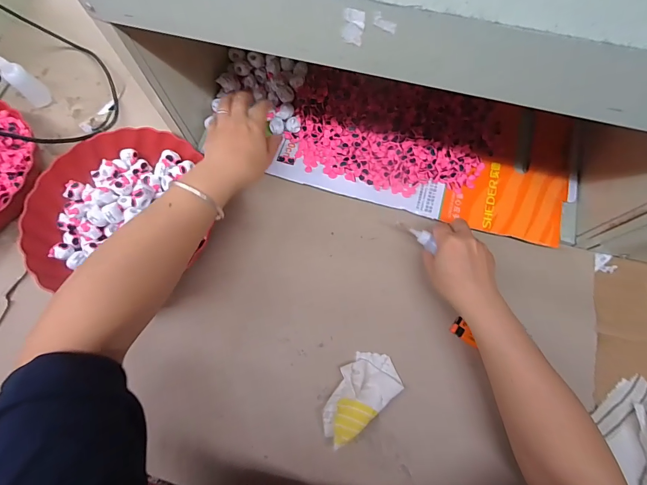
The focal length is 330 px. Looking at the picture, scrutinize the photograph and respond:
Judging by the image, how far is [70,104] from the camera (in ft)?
1.81

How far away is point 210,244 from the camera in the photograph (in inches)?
17.61

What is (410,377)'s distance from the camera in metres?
0.41

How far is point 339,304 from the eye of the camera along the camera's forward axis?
43.1cm

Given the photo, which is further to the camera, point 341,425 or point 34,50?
point 34,50

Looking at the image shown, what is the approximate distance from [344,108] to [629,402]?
0.52 meters

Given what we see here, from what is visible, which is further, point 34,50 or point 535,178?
point 34,50

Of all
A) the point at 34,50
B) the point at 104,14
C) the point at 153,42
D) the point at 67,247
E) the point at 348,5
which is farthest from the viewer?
the point at 34,50

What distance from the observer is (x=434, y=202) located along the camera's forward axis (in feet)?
1.53

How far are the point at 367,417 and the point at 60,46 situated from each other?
0.79m

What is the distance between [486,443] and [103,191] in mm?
559

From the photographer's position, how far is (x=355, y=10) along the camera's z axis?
229mm

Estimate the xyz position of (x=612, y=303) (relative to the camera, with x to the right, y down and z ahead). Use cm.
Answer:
(37.7, 7.9, 43.0)

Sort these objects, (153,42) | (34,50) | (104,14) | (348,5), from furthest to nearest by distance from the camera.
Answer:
(34,50)
(153,42)
(104,14)
(348,5)

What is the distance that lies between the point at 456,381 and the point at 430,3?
0.39 meters

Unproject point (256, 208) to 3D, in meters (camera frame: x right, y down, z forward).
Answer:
(-0.095, -0.047, 0.465)

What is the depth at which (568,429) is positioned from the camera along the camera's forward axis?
0.984 feet

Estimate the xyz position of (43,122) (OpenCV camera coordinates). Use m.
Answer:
(-0.463, -0.198, 0.545)

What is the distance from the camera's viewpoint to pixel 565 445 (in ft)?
0.97

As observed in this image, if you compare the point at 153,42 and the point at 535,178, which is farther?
the point at 535,178

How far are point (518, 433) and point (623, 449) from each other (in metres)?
0.16

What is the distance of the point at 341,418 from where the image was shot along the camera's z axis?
0.36 metres

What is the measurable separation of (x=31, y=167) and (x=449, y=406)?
64.3cm
